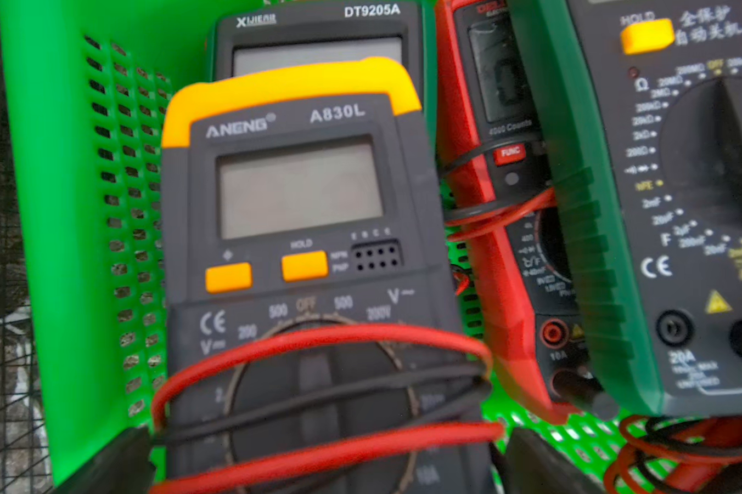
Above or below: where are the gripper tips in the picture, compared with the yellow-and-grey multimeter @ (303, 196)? below
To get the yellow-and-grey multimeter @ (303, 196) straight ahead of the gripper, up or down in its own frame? up
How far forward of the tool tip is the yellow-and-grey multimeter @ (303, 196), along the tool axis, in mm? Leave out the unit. 23
